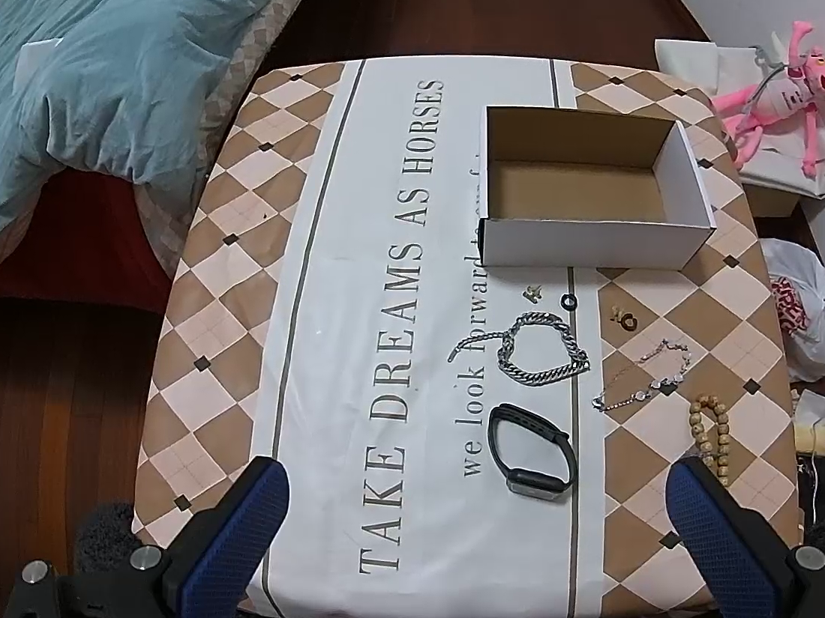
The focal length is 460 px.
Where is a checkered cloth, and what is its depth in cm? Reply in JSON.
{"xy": [718, 306], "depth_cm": 36.4}
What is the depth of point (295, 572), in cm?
28.4
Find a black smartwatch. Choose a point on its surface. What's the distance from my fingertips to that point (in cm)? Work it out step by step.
Where the fingertips would meet: at (473, 445), depth ≈ 13.1 cm
Black smartwatch: at (535, 485), depth ≈ 30.0 cm
Ahead = object depth - fingertip depth = 30.0 - 13.1 = 16.9 cm
Right of the fingertips ≈ 4.2 cm
Down from the fingertips ≈ 7.4 cm
Straight-line distance = sqrt(ahead^2 + right^2 + down^2) = sqrt(16.9^2 + 4.2^2 + 7.4^2) = 18.9 cm
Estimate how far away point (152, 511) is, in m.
0.29
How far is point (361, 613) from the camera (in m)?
0.28
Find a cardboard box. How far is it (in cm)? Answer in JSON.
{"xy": [573, 187], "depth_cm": 40.5}
